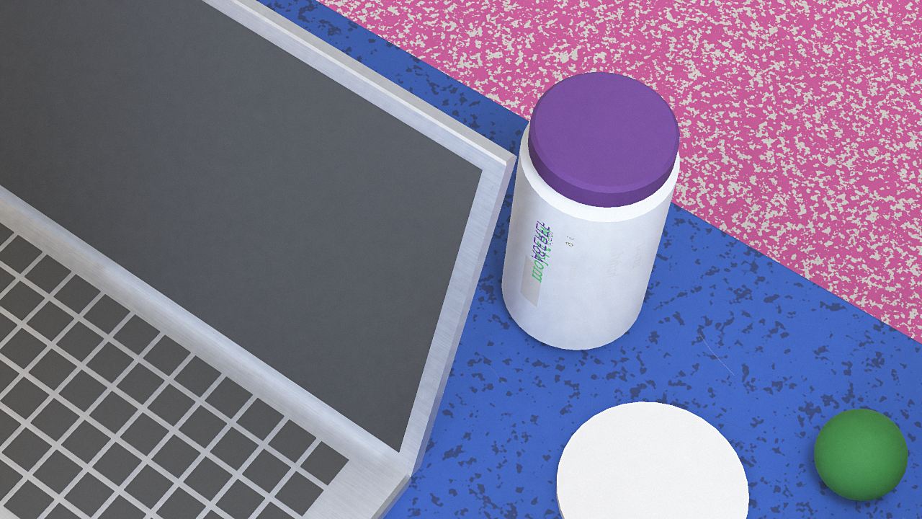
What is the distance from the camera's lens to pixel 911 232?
1896 millimetres

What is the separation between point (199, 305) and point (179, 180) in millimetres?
71

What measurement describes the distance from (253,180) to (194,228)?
0.06m

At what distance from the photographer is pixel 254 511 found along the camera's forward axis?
0.77 meters

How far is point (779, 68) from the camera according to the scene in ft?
6.61

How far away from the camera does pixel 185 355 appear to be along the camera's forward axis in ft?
2.64

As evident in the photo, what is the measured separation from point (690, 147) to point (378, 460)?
4.007ft

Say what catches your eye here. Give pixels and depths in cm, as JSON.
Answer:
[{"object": "ball", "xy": [861, 454], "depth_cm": 76.5}]

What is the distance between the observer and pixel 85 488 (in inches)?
30.14

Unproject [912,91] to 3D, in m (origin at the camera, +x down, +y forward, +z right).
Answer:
(-0.200, 2.005, 0.539)

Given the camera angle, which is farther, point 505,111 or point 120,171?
point 505,111

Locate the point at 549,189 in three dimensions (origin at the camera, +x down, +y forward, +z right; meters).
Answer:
(-0.030, 0.734, 0.038)

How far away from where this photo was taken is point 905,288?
1855 millimetres

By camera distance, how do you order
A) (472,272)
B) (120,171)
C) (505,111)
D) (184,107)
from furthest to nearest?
(505,111) → (120,171) → (184,107) → (472,272)

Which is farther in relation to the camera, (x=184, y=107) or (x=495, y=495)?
(x=495, y=495)

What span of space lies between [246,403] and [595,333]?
17.0 cm

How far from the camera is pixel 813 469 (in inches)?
31.66

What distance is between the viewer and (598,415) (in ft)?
2.65
